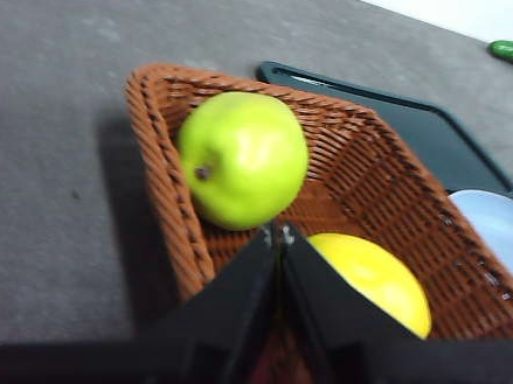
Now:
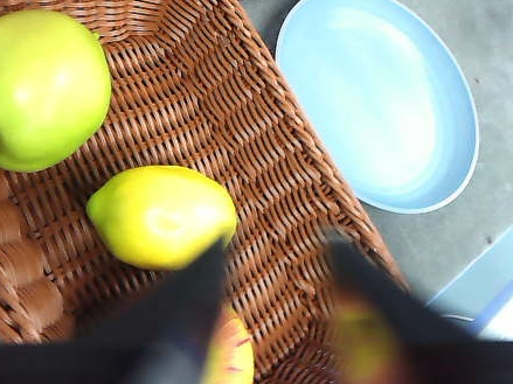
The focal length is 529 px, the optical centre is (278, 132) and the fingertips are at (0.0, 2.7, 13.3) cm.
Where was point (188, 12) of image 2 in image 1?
[362, 162]
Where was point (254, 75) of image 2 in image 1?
[430, 208]
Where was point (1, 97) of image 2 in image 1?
[233, 124]
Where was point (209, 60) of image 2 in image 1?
[380, 202]
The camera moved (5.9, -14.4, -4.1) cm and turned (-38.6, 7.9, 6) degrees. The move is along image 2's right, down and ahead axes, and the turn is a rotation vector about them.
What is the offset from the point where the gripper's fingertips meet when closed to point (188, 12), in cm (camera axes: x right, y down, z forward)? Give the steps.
In image 1: (362, 162)
Lens distortion: small
Without the rotation = (362, 162) rotated by (38.6, -7.9, -6) degrees = (277, -248)
Parallax in y = -248 − 12 = -260 px
Pixels from centre = -248 − 132 = -380 px
Depth = (focal length × move down − pixels from centre × move ahead) / parallax = (529 × (-14.4) − (-380) × (-4.1)) / (-260) = (-7617.6 − 1558) / (-260) = -9175.6 / (-260) = 35.3 cm
Right of the camera = (x − centre x) × depth / focal length = (188 − 278) × 35.3 / 529 = -6.0 cm
Down from the camera = (y − centre y) × depth / focal length = (12 − 132) × 35.3 / 529 = -8.0 cm
From the fingertips = (right, down, depth) − fingertips = (-6.0, -8.0, 35.3) − (0.0, 2.7, 13.3) = (-6.0, -10.7, 22.0) cm
Would closing now pinch that exact spot? no
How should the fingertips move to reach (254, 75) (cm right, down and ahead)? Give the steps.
In image 1: (430, 208)
Lens distortion: small
Without the rotation = (430, 208) rotated by (38.6, -7.9, -6) degrees = (355, -191)
Parallax in y = -191 − 75 = -266 px
Pixels from centre = -191 − 132 = -323 px
Depth = (focal length × move down − pixels from centre × move ahead) / parallax = (529 × (-14.4) − (-323) × (-4.1)) / (-266) = (-7617.6 − 1324.3) / (-266) = -8941.9 / (-266) = 33.6 cm
Right of the camera = (x − centre x) × depth / focal length = (254 − 278) × 33.6 / 529 = -1.5 cm
Down from the camera = (y − centre y) × depth / focal length = (75 − 132) × 33.6 / 529 = -3.6 cm
From the fingertips = (right, down, depth) − fingertips = (-1.5, -3.6, 33.6) − (0.0, 2.7, 13.3) = (-1.5, -6.3, 20.3) cm
Would closing now pinch that exact spot? no
